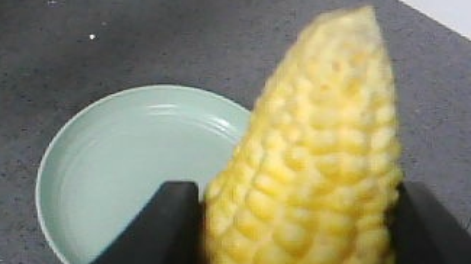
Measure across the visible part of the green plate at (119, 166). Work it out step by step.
Real size ≈ 18.0 cm
Edges: (39, 218), (224, 98)
Apparent size = √((224 − 39)² + (218 − 98)²) = 221 px
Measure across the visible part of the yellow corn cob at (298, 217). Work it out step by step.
Real size ≈ 2.8 cm
Edges: (206, 214), (386, 220)
Apparent size = √((386 − 206)² + (220 − 214)²) = 180 px
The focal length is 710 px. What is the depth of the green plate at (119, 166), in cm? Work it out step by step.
Distance = focal length × real size / apparent size = 710 × 18.0 / 221 = 57.8 cm
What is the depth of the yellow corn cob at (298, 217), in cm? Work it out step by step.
Distance = focal length × real size / apparent size = 710 × 2.8 / 180 = 11.0 cm
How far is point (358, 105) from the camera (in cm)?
11.1
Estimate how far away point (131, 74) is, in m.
0.65
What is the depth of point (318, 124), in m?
0.11
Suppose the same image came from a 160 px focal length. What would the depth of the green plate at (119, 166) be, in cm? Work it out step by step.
Distance = focal length × real size / apparent size = 160 × 18.0 / 221 = 13.0 cm
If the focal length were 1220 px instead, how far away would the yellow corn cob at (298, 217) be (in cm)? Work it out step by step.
Distance = focal length × real size / apparent size = 1220 × 2.8 / 180 = 19.0 cm
